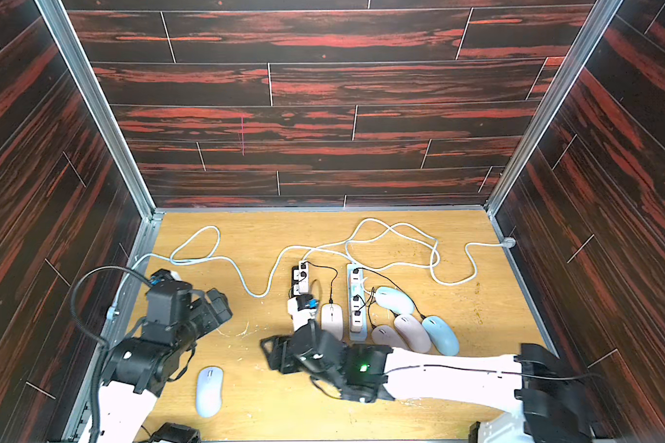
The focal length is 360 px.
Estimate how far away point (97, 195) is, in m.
0.97
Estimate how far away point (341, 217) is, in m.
1.22
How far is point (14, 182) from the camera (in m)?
0.69
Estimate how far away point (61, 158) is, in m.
0.83
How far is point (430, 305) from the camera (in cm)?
99.5
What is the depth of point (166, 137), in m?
1.03
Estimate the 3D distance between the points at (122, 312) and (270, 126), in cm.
66.5
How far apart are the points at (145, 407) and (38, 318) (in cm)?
45.3
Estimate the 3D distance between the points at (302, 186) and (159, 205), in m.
0.51
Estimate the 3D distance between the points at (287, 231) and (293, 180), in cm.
16.8
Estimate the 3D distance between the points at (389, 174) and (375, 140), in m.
0.14
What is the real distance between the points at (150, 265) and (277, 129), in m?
0.56
